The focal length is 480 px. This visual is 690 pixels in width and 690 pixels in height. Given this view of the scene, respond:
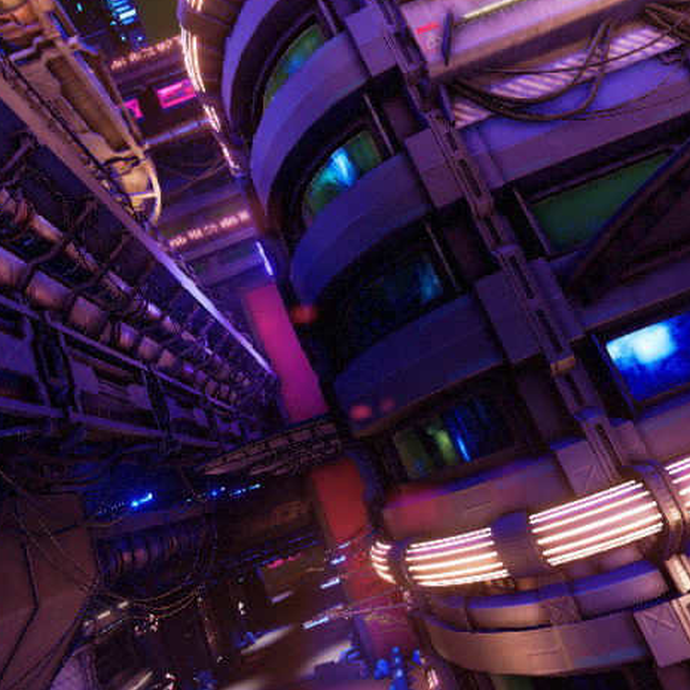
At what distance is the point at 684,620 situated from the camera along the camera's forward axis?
654 cm

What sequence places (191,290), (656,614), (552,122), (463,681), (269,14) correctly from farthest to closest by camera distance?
1. (191,290)
2. (269,14)
3. (463,681)
4. (552,122)
5. (656,614)

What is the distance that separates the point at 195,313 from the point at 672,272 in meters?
13.6

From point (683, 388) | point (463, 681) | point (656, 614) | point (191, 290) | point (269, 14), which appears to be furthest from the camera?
point (191, 290)

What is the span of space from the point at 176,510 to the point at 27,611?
41.7 feet

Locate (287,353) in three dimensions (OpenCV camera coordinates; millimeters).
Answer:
(-3975, 644, 32851)

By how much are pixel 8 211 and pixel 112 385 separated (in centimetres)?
478

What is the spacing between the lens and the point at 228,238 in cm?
4387

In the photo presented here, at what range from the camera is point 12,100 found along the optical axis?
8213mm

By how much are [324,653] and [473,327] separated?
35.0 m

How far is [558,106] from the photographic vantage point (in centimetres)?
918

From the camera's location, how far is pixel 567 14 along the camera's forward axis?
8.45 metres

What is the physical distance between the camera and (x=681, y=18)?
28.4ft

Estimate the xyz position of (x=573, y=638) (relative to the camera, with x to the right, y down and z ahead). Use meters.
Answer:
(3.45, 4.45, 7.03)

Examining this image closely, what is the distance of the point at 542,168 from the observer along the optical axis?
8868mm

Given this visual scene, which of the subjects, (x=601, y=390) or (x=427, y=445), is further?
(x=427, y=445)

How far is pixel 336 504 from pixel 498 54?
2654 centimetres

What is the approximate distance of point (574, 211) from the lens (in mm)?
9374

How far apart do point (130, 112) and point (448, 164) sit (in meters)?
13.9

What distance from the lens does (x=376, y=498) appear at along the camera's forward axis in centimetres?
1101

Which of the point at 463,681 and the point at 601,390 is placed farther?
the point at 463,681

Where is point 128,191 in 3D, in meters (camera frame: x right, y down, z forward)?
(-8.44, -5.95, 18.75)

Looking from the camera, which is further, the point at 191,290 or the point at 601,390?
the point at 191,290
